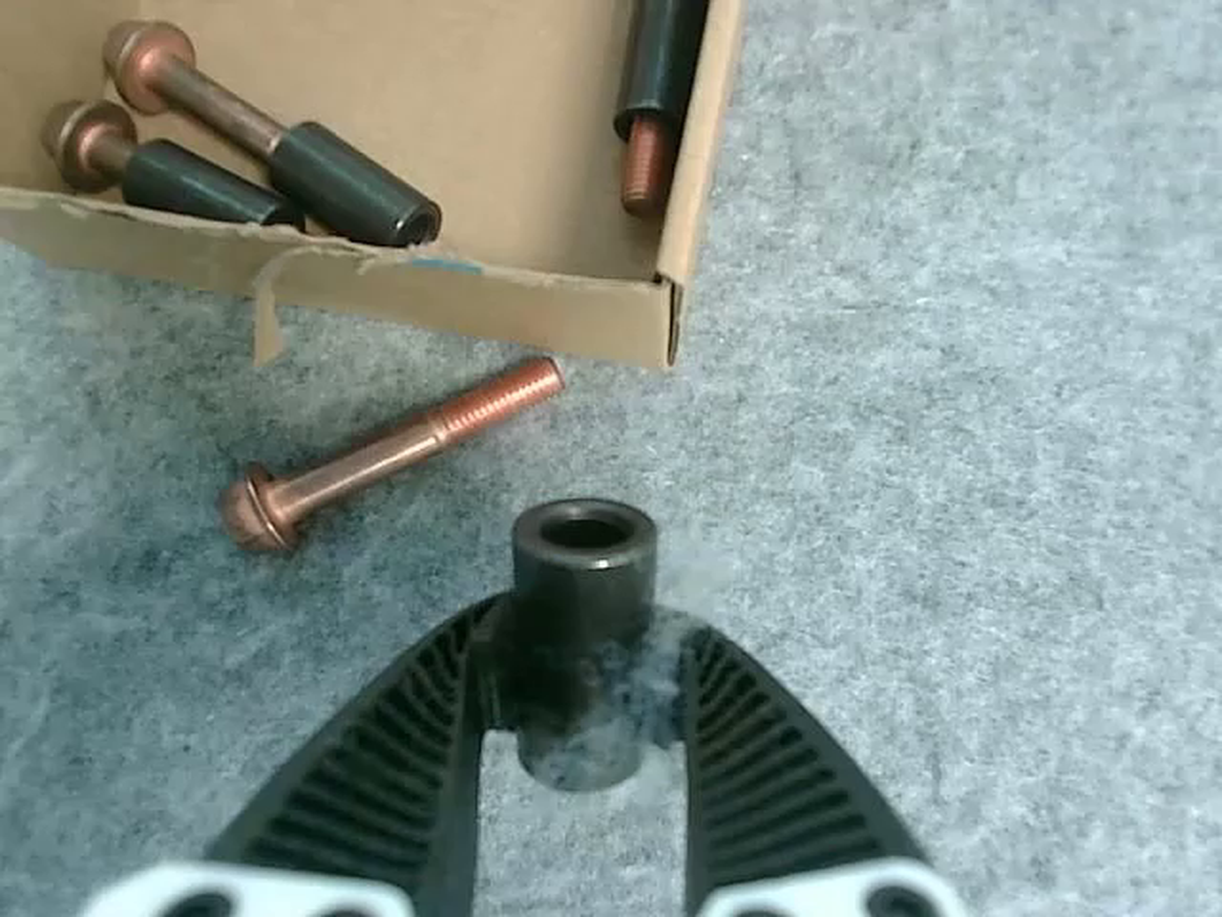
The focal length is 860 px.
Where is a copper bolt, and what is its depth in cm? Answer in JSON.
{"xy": [264, 507], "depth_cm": 17.4}
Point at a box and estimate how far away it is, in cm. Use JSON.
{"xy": [482, 100], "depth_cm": 20.5}
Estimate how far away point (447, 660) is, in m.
0.11
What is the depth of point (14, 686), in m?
0.18
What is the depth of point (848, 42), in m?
0.21
